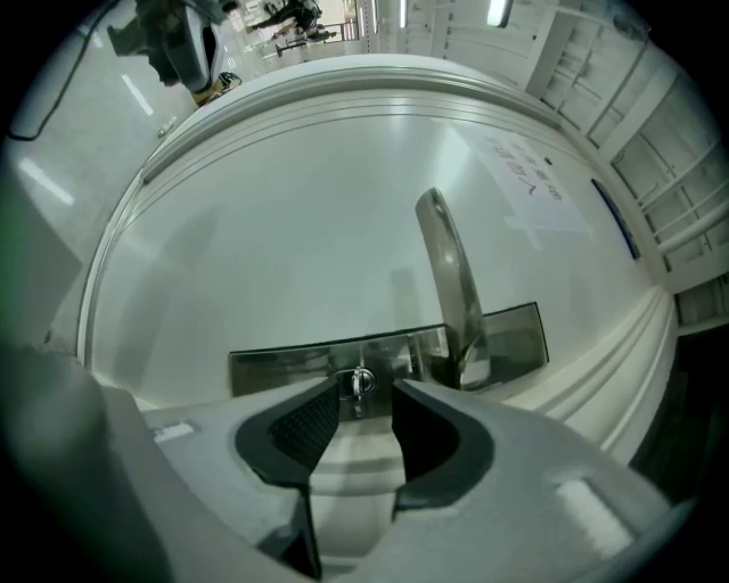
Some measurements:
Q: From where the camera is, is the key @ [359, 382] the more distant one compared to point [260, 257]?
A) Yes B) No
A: B
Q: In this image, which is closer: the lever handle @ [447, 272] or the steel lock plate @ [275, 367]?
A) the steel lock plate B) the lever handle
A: B
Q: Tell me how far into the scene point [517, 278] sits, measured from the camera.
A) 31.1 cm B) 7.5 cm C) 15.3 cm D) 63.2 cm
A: C
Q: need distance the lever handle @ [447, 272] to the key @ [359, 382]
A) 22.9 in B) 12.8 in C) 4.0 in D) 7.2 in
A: C
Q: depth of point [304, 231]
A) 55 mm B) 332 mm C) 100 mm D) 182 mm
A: D
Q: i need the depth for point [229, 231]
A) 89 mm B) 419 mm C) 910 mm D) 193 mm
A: D
